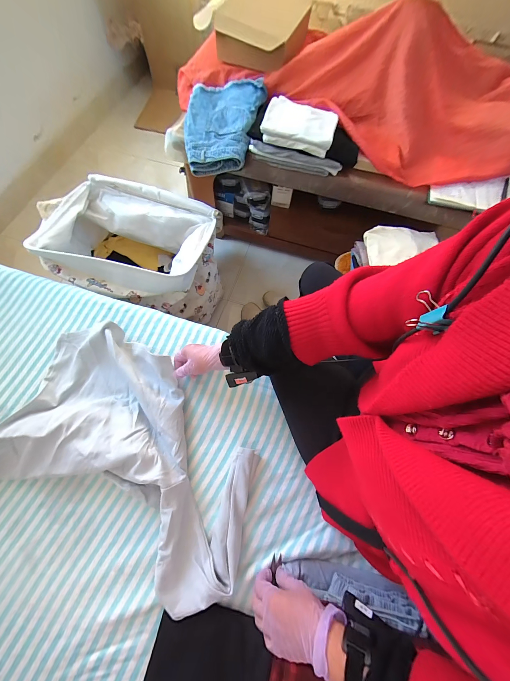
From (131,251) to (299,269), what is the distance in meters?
0.767

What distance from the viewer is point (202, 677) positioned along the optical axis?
0.389 meters

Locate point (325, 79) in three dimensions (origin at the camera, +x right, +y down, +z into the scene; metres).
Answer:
(0.241, -0.891, 0.835)

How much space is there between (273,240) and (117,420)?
101.6 cm

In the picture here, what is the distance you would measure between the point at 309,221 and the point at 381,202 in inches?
11.29

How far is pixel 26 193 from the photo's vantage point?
1.342 meters

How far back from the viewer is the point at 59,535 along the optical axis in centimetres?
48.0

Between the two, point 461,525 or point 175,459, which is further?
point 175,459

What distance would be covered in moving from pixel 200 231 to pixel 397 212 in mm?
689

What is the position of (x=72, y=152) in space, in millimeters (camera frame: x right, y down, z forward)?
(-1031, -1064, 1384)

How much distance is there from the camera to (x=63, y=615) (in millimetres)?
431

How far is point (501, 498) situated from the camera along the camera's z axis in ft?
0.501

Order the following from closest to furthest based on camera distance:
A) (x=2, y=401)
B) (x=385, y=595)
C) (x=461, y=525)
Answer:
(x=461, y=525)
(x=385, y=595)
(x=2, y=401)

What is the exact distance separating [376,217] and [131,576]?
3.907 feet

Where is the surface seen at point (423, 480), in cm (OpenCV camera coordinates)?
(13.5, 11.2, 19.7)

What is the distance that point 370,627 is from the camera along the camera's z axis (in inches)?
13.65

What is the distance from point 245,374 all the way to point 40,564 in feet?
1.724

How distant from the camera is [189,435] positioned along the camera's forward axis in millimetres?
545

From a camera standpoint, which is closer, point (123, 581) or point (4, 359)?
point (123, 581)

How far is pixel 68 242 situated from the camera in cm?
78.3

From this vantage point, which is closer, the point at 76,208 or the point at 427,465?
the point at 427,465

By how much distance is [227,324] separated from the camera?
3.956 ft

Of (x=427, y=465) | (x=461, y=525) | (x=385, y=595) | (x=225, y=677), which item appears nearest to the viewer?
(x=461, y=525)
